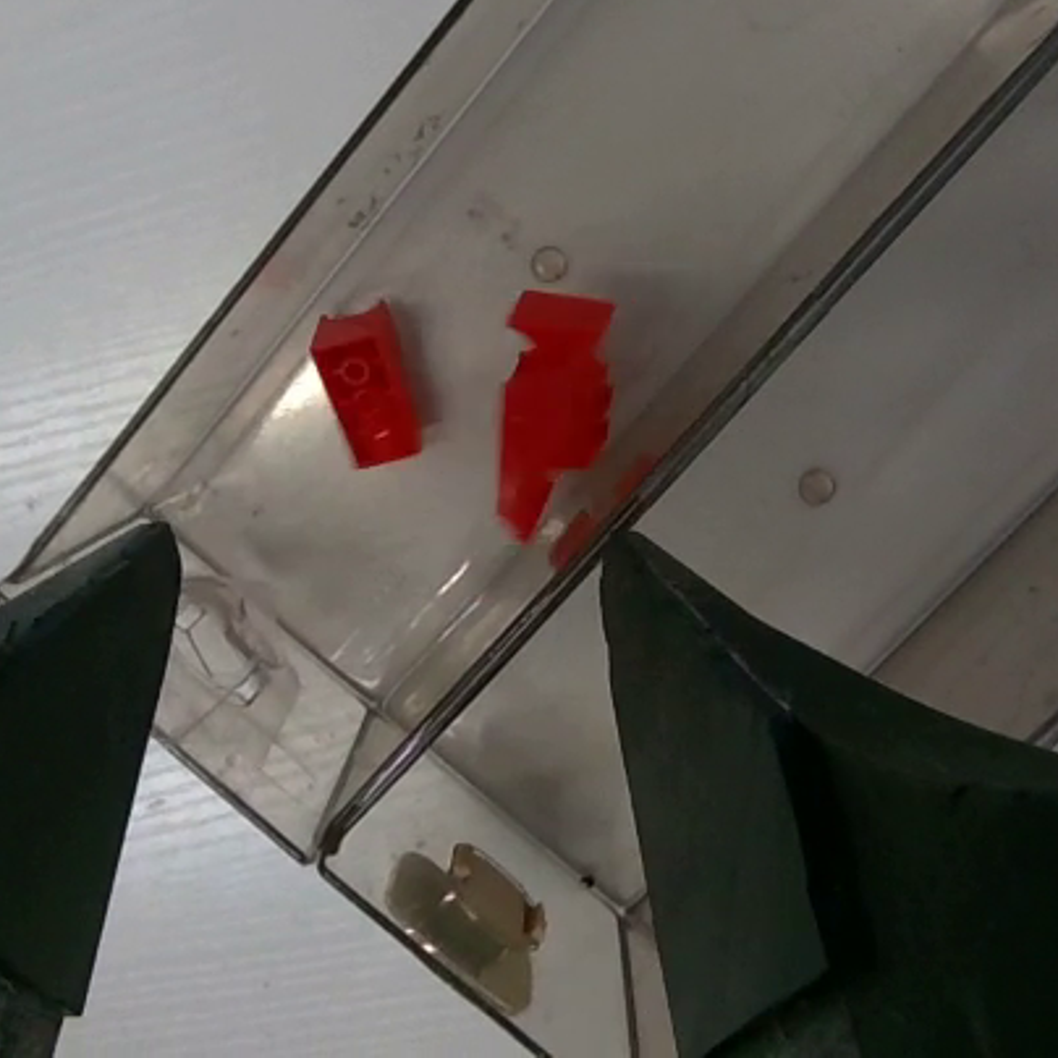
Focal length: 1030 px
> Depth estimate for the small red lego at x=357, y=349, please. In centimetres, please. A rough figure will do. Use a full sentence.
From the lens, the small red lego at x=357, y=349 is about 23 centimetres away.
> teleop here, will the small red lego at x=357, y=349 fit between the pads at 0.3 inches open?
no
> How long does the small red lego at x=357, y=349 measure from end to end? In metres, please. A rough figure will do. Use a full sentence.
The actual length of the small red lego at x=357, y=349 is close to 0.03 metres.
